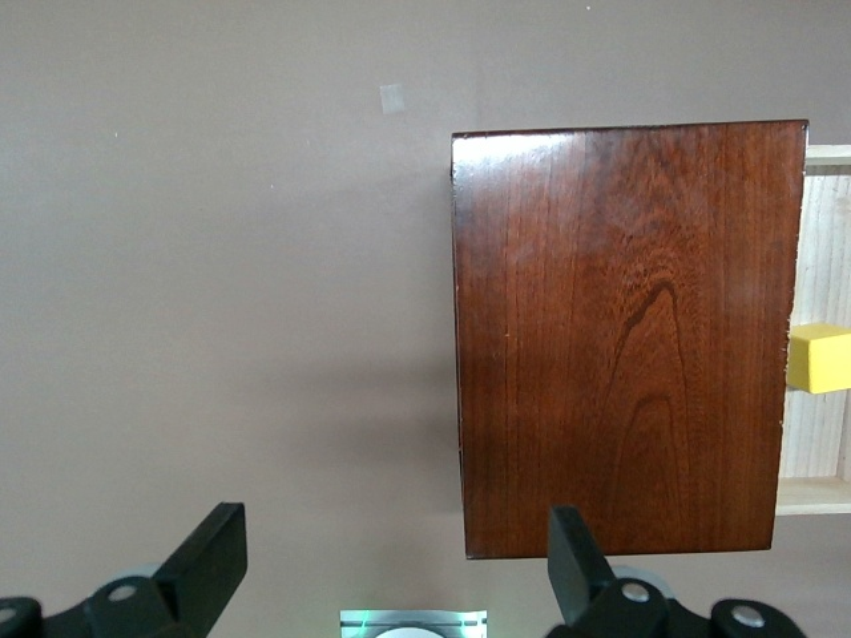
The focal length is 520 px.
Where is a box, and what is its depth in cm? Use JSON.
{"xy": [618, 332], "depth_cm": 39.4}
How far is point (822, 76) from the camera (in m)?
0.55
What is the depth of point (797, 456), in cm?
50.4
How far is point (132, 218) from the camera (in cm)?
59.0
